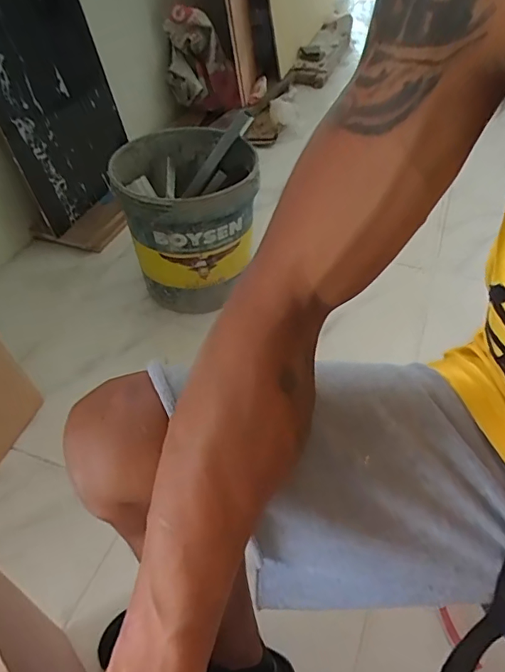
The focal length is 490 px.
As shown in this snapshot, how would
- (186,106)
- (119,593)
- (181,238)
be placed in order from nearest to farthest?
(119,593)
(181,238)
(186,106)

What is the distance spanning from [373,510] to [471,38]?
0.290 meters

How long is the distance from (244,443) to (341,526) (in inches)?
4.86

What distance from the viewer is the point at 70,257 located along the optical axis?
116.3 cm

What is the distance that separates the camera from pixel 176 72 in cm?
152.4

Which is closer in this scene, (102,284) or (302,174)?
(302,174)

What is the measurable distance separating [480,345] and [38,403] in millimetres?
773

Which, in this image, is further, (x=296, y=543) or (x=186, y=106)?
(x=186, y=106)

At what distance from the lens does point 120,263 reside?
1.190m

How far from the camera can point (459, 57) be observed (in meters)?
0.208

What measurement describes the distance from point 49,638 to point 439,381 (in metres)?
0.502

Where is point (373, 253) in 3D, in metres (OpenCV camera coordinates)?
(0.067, -0.045, 0.269)

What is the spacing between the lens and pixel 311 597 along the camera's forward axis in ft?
1.319

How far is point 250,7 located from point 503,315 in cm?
223.1

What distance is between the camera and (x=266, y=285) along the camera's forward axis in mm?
291

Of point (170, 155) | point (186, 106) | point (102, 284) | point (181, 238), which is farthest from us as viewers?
point (186, 106)

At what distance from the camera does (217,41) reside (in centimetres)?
166.8

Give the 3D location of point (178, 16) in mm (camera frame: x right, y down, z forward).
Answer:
(-220, -948, 1440)

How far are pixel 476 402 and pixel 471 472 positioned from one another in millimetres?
70

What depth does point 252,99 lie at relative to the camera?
1.756 metres

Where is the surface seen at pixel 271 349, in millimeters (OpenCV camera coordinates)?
(11, 8, 285)

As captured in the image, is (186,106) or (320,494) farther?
(186,106)

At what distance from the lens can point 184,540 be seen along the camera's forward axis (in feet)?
0.863
